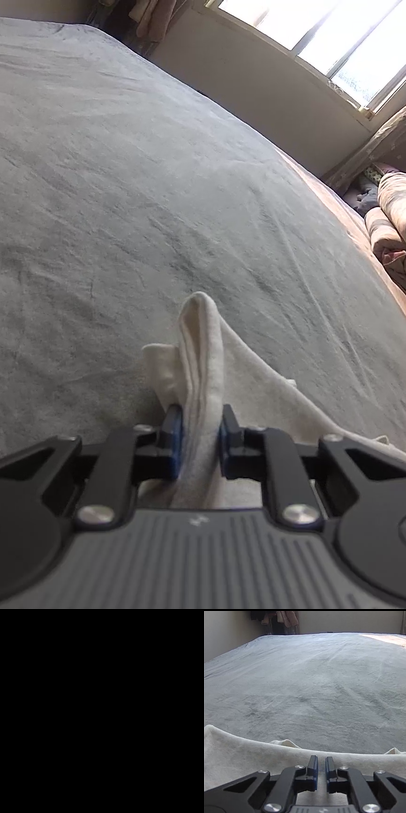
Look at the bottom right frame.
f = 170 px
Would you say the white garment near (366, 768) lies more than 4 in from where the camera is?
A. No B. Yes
B
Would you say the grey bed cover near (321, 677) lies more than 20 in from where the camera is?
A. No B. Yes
A
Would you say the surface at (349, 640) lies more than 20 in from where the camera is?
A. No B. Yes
B
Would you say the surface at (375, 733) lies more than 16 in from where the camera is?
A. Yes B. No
B
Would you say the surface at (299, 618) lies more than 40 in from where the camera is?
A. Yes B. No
A
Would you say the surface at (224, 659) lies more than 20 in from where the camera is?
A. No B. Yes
B
